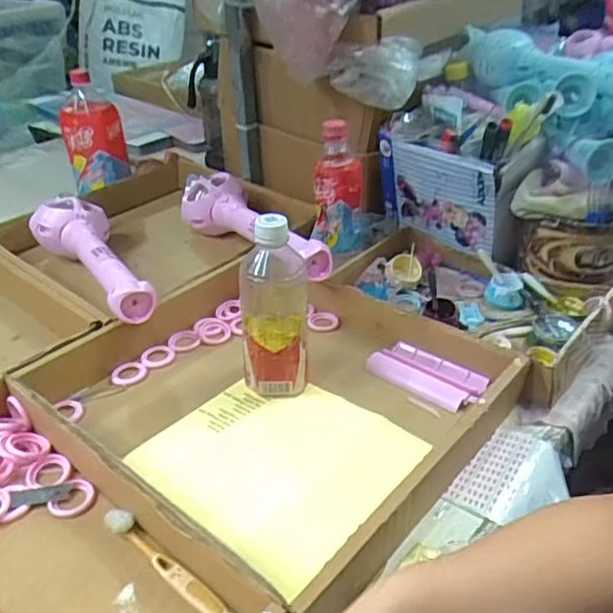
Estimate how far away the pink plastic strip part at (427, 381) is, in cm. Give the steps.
Edge pixels: (374, 352), (478, 399)
Physical span: about 12.2 cm
Span in the image = sqrt((478 - 374)^2 + (399 - 352)^2) = 114 px
Focal length: about 600 px
Distance = focal length * physical span / span in the image = 600 * 12.2 / 114 = 64.2 cm
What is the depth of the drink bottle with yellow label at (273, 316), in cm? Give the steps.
Edge pixels: (273, 212), (273, 397)
Physical span: about 18.1 cm
Span in the image = 397 - 212 = 185 px
Distance = focal length * physical span / span in the image = 600 * 18.1 / 185 = 58.7 cm
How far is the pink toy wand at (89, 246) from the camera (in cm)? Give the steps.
Edge pixels: (40, 204), (153, 312)
Physical span: about 19.7 cm
Span in the image = sqrt((153 - 40)^2 + (312 - 204)^2) = 156 px
Distance = focal length * physical span / span in the image = 600 * 19.7 / 156 = 75.8 cm
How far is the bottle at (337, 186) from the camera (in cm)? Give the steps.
Edge pixels: (337, 119), (337, 253)
Physical span: about 17.3 cm
Span in the image = 253 - 119 = 134 px
Distance = focal length * physical span / span in the image = 600 * 17.3 / 134 = 77.5 cm
